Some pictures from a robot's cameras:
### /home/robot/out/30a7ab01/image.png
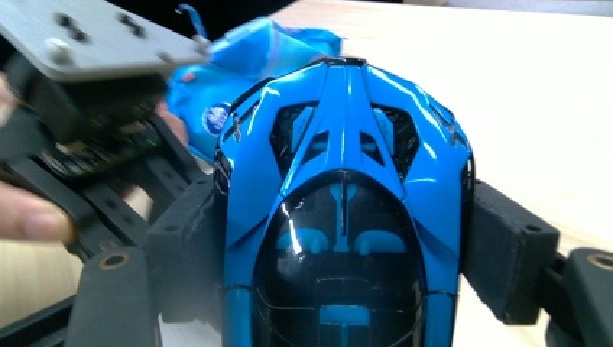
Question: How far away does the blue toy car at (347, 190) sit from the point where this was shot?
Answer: 6.9 cm

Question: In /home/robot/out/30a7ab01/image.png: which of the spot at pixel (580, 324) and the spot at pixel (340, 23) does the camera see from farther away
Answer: The spot at pixel (340, 23)

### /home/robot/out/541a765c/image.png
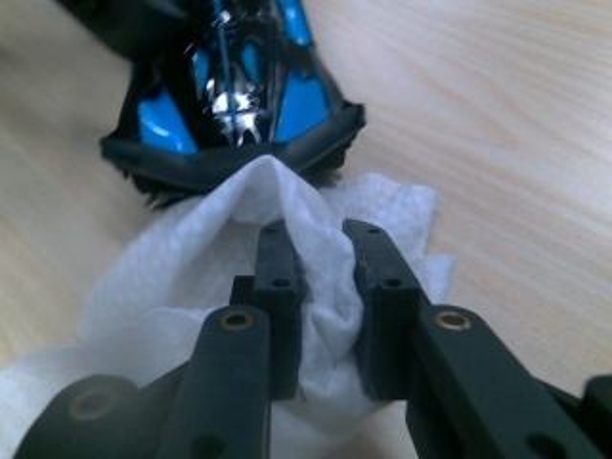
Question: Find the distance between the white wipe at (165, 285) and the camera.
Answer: 9.8 cm

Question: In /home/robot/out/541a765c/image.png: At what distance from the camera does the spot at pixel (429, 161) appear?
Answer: 14.4 cm

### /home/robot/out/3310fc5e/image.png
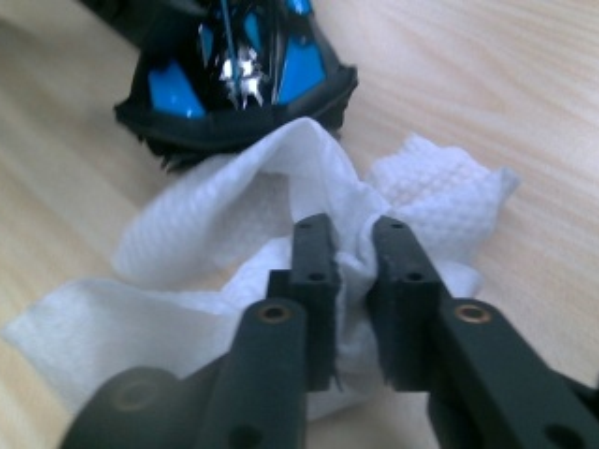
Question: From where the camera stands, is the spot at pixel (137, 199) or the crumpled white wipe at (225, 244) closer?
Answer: The crumpled white wipe at (225, 244)

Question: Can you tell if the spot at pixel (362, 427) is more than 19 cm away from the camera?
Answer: Nope

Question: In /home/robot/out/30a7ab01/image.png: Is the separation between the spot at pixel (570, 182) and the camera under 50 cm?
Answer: Yep

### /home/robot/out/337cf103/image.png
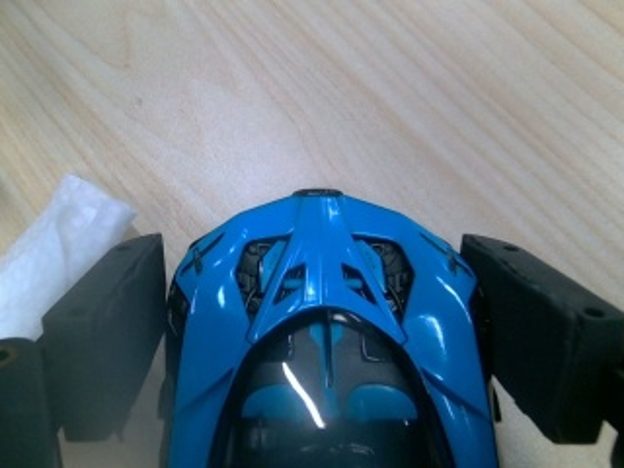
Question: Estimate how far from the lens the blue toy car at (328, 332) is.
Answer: 8.8 cm

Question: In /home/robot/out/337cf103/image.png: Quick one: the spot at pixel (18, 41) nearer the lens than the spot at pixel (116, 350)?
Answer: Nope

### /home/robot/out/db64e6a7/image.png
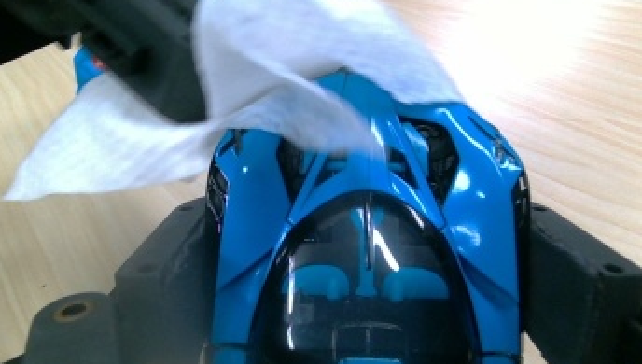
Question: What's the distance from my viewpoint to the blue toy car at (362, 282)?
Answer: 6.9 cm

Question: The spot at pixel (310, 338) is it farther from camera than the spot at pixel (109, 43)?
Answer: Nope

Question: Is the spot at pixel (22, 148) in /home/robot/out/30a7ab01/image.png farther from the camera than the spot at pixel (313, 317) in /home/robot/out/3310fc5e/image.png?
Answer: Yep

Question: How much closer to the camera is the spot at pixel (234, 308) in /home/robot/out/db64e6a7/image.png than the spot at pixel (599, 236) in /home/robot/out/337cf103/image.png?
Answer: 5.4 cm

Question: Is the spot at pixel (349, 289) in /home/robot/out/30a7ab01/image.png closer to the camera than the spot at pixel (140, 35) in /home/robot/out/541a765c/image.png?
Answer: Yep

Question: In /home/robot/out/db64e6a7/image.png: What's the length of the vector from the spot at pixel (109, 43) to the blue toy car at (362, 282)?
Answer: 8.7 cm

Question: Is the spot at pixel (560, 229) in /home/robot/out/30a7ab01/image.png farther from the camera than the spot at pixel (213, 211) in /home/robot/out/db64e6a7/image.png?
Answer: Yep

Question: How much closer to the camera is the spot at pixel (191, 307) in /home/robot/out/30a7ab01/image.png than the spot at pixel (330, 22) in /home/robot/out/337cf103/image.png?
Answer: 7.7 cm

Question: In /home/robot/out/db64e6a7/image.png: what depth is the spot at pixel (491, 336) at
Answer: 6.8 cm

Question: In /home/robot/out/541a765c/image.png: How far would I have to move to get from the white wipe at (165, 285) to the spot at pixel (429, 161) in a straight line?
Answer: 9.6 cm

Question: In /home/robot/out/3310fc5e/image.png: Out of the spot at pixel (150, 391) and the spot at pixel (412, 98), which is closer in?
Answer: The spot at pixel (150, 391)

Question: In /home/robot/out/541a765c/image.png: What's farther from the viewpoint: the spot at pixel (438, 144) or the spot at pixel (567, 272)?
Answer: The spot at pixel (438, 144)

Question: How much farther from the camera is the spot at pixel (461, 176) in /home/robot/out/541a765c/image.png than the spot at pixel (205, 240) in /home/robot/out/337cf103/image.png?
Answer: 5.5 cm

